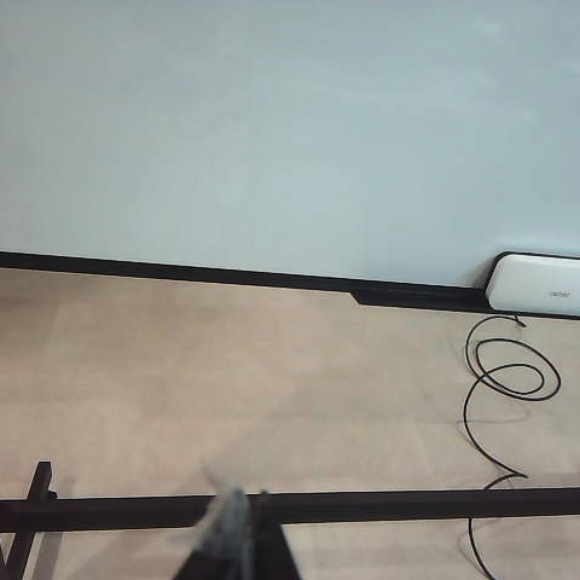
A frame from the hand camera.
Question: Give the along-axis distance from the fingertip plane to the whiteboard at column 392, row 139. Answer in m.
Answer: 0.418 m ahead.

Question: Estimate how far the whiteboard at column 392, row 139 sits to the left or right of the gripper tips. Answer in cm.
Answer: 8.4 cm right, approximately.

